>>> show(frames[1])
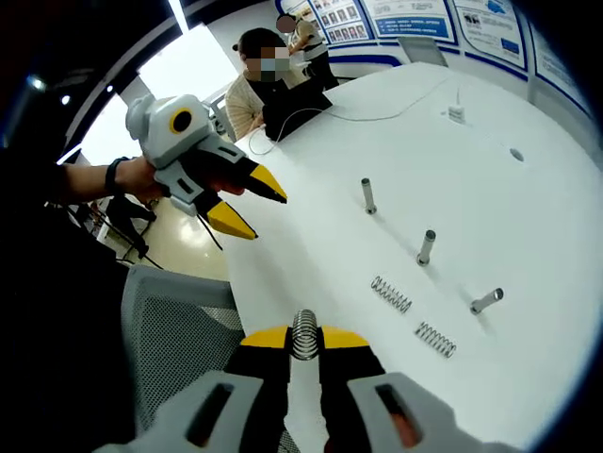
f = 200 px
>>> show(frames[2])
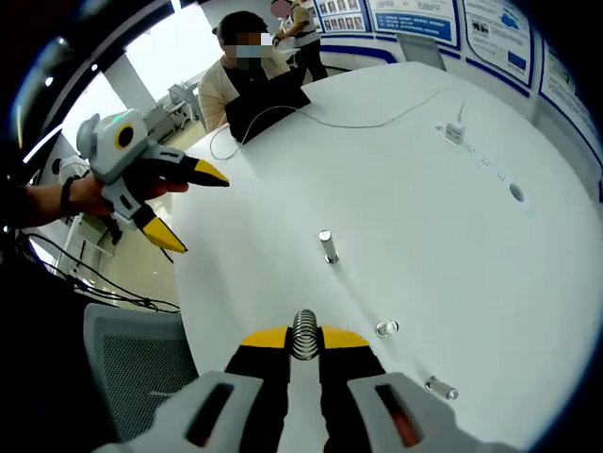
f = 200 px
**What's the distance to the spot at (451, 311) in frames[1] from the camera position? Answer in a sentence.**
The distance from the camera to the spot at (451, 311) in frames[1] is 161 mm.

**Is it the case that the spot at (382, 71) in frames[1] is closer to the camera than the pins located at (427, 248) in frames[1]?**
no

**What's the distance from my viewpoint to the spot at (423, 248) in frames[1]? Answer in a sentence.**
From where the picture was taken, the spot at (423, 248) in frames[1] is about 180 mm away.

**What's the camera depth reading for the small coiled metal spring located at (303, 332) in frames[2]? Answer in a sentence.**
From the lens, the small coiled metal spring located at (303, 332) in frames[2] is about 105 mm away.

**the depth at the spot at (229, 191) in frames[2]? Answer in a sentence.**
Measured from the camera, the spot at (229, 191) in frames[2] is 352 mm away.

